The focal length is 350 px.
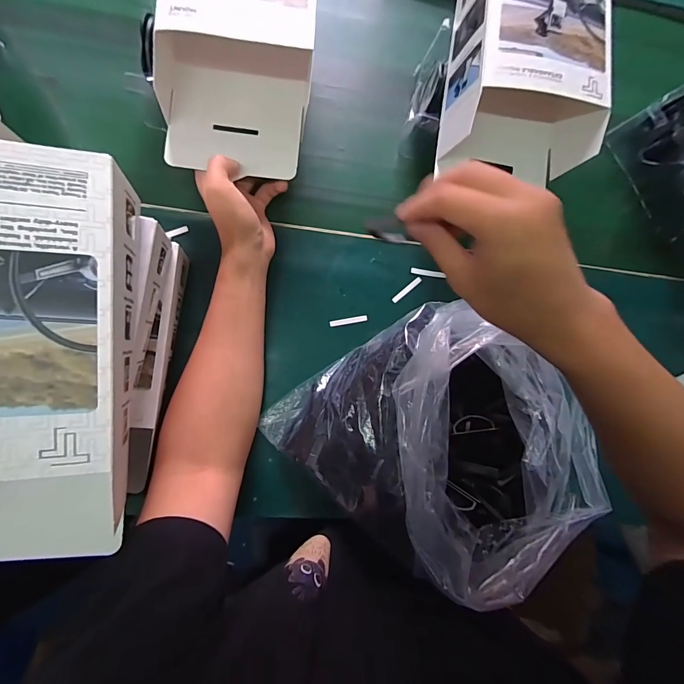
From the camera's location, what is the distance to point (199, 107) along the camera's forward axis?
0.34 meters

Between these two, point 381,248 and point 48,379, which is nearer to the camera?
point 48,379

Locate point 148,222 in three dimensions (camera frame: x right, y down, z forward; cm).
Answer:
(-14.4, -8.9, 26.2)

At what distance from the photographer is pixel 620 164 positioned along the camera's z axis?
19.73 inches

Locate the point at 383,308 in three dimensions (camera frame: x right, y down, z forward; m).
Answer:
(0.051, -0.041, 0.433)

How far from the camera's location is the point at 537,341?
0.23 meters

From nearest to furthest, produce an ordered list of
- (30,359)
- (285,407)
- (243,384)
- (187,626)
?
(30,359)
(187,626)
(243,384)
(285,407)

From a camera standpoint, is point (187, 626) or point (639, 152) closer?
point (187, 626)

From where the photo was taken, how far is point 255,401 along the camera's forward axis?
370 millimetres

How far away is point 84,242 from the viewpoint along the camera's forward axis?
0.19 metres

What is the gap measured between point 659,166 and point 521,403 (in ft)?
1.29

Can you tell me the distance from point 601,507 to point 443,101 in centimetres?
45.6

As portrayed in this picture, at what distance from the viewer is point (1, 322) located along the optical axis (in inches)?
7.00

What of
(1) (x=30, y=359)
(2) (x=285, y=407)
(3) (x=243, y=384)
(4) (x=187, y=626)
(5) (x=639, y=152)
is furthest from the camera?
(5) (x=639, y=152)

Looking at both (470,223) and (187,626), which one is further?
(187,626)

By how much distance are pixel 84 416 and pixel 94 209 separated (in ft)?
0.37

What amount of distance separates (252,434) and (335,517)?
12.4 centimetres

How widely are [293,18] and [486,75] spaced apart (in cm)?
18.4

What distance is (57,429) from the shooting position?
0.610 ft

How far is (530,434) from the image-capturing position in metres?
0.36

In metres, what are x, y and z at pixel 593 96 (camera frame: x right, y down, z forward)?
(0.246, -0.240, 0.344)

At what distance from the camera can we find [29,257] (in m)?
0.18

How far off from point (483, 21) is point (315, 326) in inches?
13.69
